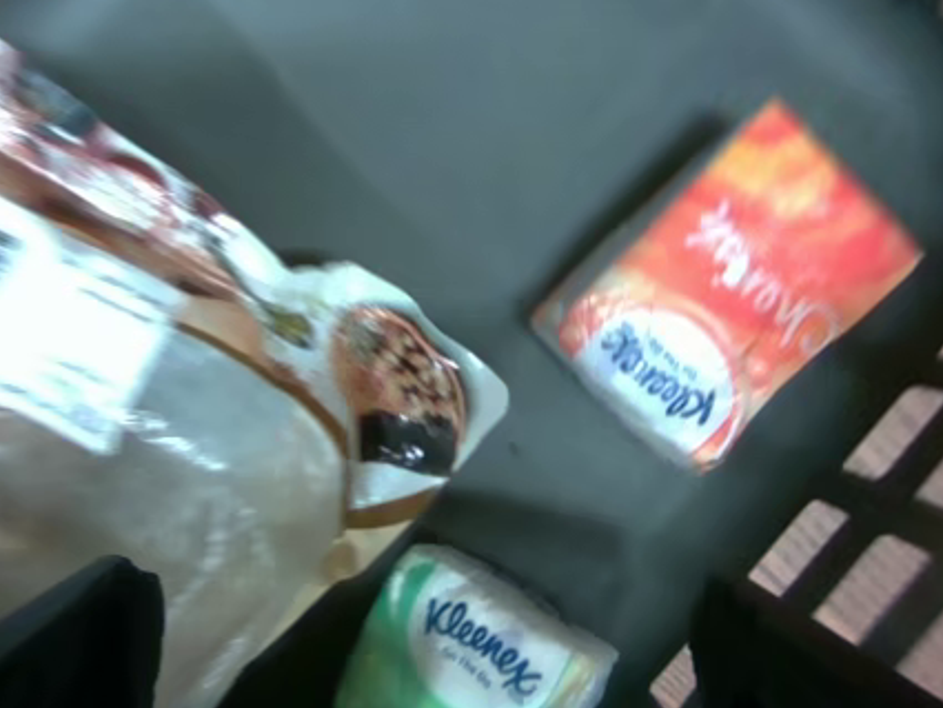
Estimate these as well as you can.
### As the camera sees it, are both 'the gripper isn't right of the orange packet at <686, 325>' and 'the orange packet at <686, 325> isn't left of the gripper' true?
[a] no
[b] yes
[b] yes

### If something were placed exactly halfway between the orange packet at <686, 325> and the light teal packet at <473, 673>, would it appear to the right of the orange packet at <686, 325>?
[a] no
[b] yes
[a] no

